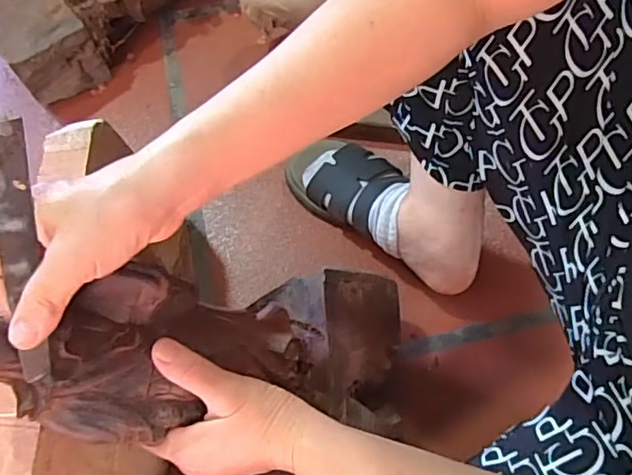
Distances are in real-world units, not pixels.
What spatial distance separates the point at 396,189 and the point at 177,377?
11.56 inches

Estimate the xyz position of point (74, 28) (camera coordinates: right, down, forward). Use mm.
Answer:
(-286, -248, 633)

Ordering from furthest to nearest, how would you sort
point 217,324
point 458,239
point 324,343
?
point 458,239 > point 324,343 > point 217,324

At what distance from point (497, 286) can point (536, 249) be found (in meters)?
0.19

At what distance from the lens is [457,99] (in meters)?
0.42

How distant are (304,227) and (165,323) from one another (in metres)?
0.29

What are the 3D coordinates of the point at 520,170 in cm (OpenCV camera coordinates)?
(14.8, -4.9, 39.4)

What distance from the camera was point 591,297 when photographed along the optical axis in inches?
15.54

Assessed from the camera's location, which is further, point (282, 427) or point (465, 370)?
point (465, 370)

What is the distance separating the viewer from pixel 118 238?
10.89 inches

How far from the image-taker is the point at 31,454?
0.35m

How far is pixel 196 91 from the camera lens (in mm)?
714

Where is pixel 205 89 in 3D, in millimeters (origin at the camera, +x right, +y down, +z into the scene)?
(-147, -197, 716)

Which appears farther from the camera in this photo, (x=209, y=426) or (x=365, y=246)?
(x=365, y=246)

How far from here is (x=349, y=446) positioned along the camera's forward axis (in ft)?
1.16

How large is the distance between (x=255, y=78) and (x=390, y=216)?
0.28 metres

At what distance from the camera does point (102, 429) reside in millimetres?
337

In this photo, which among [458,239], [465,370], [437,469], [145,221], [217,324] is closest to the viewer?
[145,221]

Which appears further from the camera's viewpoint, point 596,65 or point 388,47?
point 596,65

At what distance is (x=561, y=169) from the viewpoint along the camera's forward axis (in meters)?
0.38

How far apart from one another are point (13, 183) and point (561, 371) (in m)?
0.54

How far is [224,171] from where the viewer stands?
0.972 feet

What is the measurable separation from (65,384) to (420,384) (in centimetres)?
36.6
